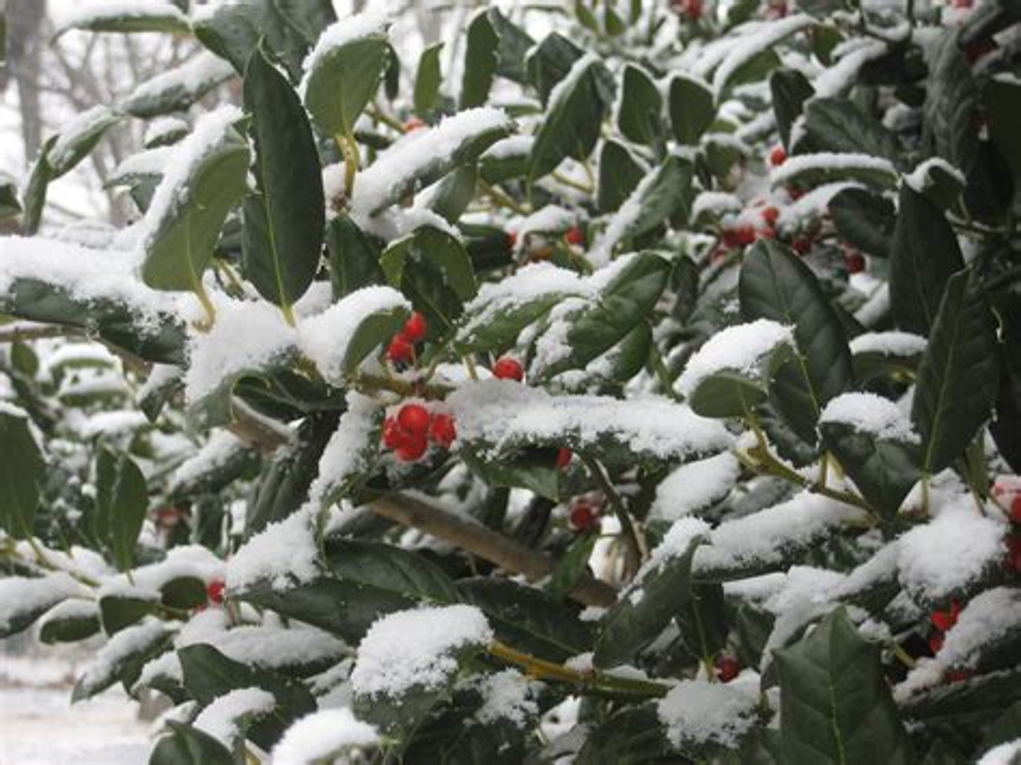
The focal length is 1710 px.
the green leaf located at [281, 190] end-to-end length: 71 mm
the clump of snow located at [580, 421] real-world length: 81 mm
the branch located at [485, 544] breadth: 10 mm
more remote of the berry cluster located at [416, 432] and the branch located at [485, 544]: the branch
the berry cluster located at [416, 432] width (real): 20 mm
